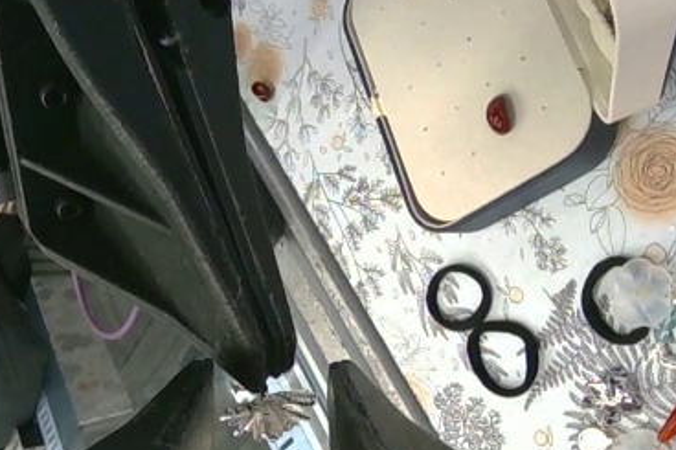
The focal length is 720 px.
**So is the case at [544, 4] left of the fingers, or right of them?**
right

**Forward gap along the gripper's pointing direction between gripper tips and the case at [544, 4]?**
215 mm

